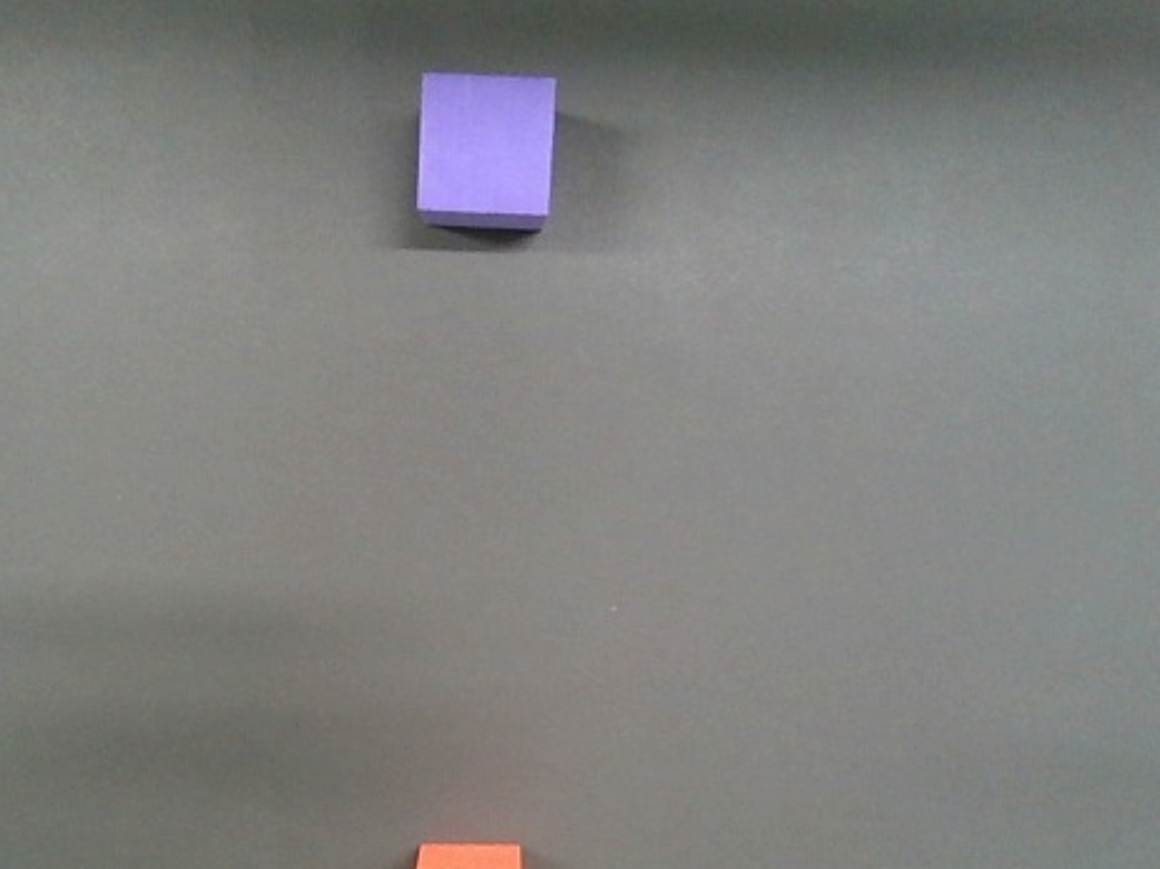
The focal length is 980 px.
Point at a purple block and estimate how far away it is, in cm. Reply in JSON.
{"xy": [485, 124], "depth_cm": 45.0}
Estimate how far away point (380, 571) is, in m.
0.553
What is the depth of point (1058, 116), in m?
0.490
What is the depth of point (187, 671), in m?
0.571
